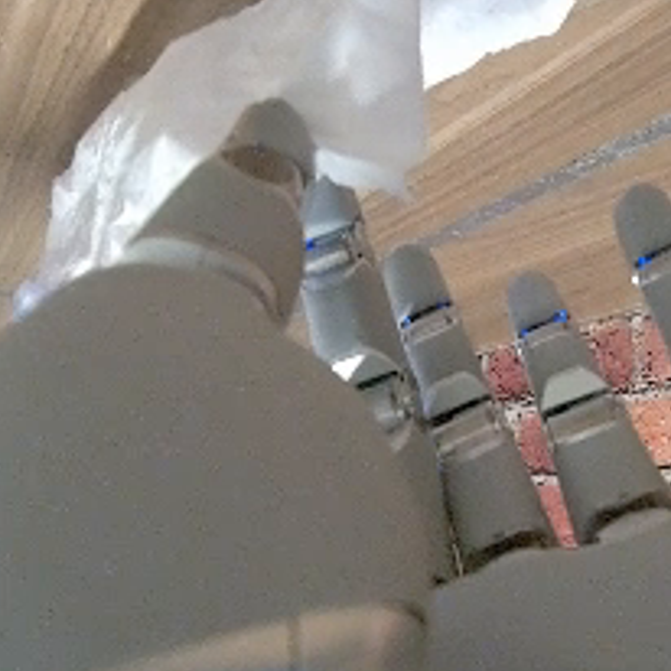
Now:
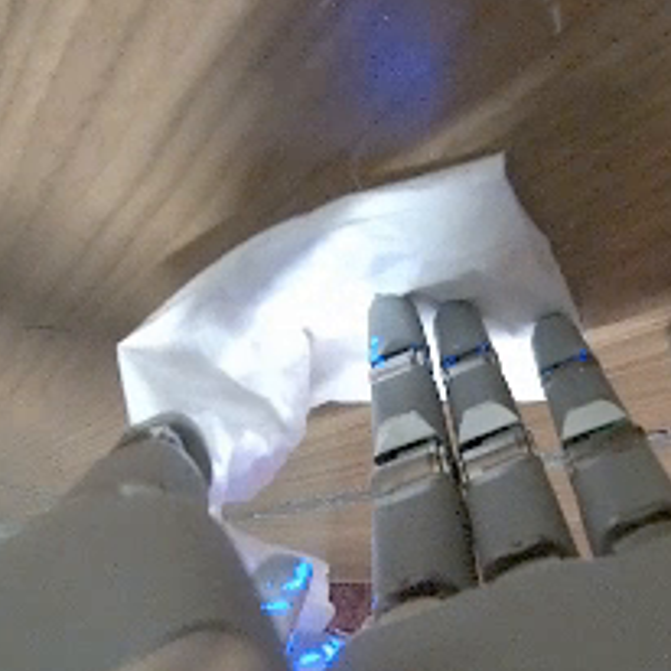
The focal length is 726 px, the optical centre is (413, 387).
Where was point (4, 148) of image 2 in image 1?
out of view
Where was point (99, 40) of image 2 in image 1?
out of view
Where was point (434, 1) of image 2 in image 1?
out of view
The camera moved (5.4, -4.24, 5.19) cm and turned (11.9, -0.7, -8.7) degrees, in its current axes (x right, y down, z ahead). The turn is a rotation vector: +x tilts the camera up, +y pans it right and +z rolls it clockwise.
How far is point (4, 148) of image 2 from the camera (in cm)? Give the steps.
Same point in image 1: out of view, so can't triangulate
Estimated depth ≈ 16.0 cm
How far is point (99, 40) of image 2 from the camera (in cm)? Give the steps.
Same point in image 1: out of view, so can't triangulate
Estimated depth ≈ 12.9 cm
